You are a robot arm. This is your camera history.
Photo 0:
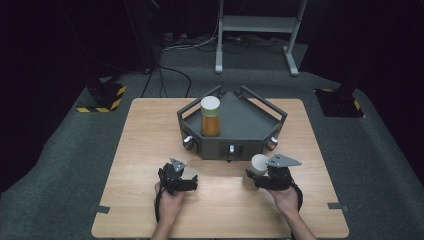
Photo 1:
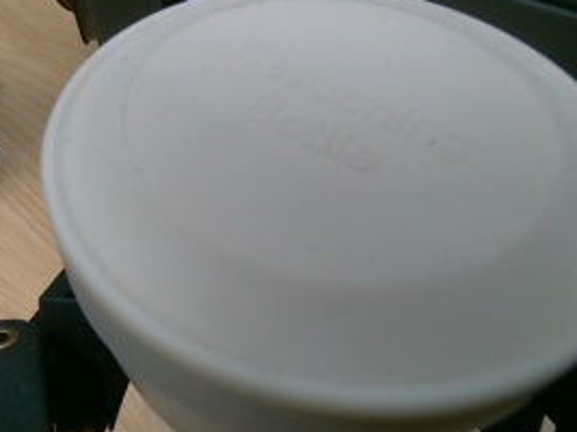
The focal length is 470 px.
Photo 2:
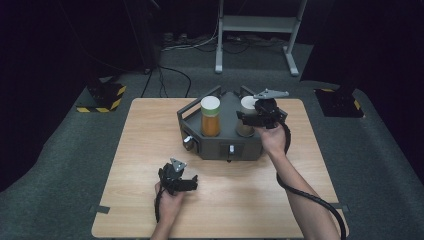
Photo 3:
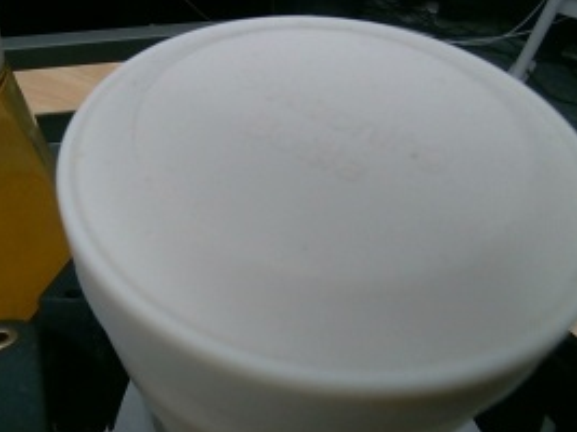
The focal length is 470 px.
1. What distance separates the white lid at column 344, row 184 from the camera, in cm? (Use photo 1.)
approximately 6.3 centimeters
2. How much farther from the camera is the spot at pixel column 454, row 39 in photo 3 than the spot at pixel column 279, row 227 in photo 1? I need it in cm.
229.6 centimeters
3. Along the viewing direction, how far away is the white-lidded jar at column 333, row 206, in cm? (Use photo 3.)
approximately 6.3 centimeters
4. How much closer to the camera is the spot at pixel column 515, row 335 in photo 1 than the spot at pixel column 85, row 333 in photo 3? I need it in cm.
2.5 centimeters
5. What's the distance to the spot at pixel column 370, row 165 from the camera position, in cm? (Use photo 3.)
approximately 6.8 centimeters
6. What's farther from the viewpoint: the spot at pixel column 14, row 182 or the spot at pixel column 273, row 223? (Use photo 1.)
the spot at pixel column 14, row 182
